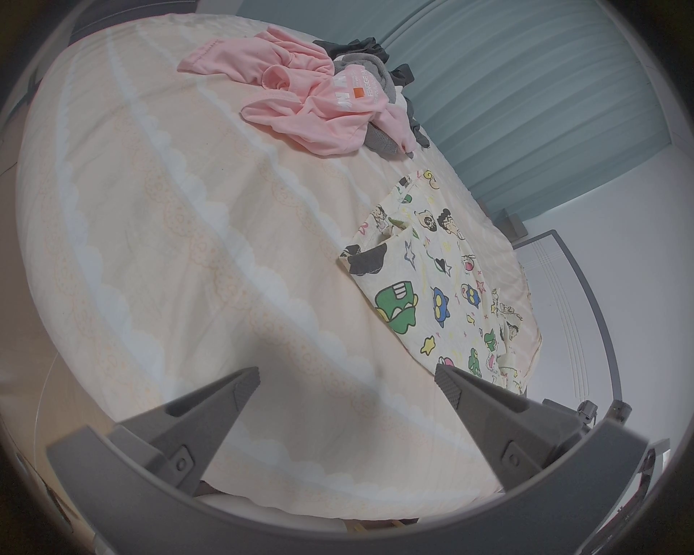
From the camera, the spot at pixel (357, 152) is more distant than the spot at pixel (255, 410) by 15 centimeters.
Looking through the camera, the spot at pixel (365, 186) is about 21 centimeters away.
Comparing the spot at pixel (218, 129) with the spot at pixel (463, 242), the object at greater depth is the spot at pixel (463, 242).
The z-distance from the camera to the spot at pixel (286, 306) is 11 centimeters.
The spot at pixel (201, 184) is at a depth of 10 centimeters.
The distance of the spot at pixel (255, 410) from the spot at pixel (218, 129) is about 21 centimeters.
